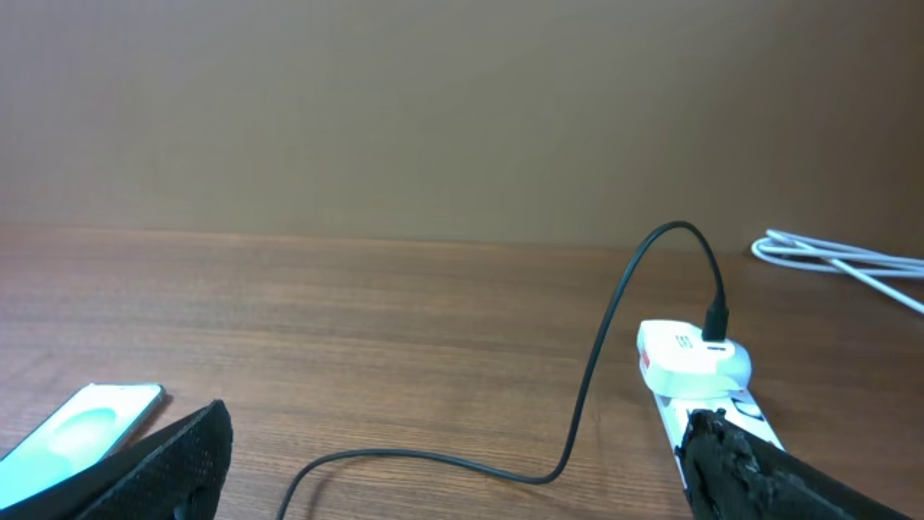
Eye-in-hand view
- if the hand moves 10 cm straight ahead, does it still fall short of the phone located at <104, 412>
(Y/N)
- Y.
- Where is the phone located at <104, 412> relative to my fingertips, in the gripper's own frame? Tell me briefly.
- Go 26.3 cm left, 17.5 cm down and 19.2 cm forward.
